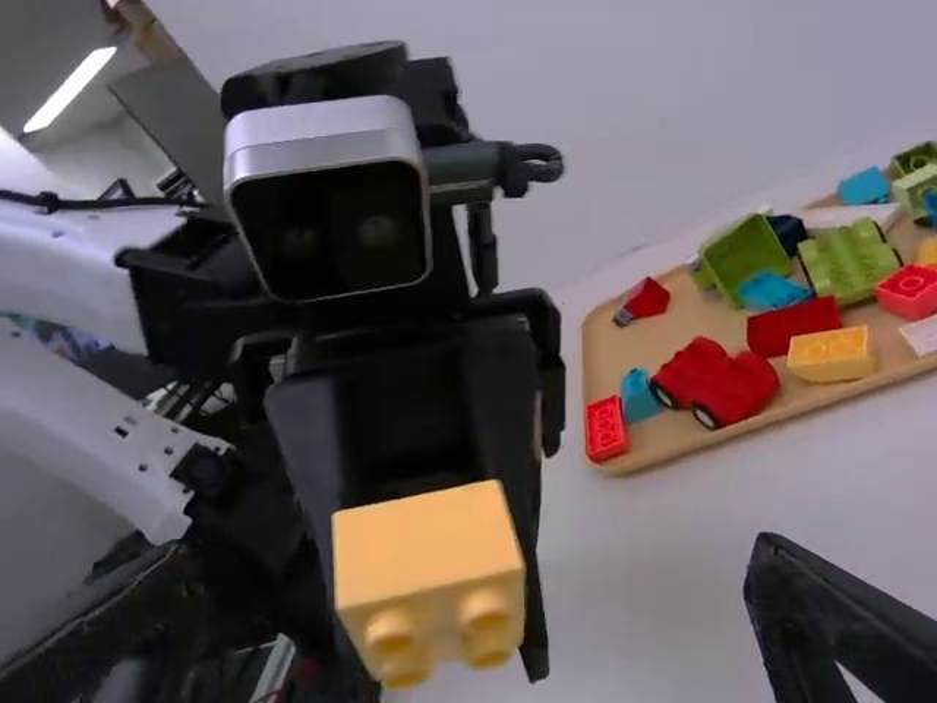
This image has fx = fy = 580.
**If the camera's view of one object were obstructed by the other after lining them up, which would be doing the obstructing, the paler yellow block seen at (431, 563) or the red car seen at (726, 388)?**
the paler yellow block

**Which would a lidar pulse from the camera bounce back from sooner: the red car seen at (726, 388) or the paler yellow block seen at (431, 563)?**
the paler yellow block

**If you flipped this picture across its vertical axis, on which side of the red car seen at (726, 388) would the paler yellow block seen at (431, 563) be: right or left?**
right

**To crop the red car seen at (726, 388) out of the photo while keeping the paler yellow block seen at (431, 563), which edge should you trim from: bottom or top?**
top

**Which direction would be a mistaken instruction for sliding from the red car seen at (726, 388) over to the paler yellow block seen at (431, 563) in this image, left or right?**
right

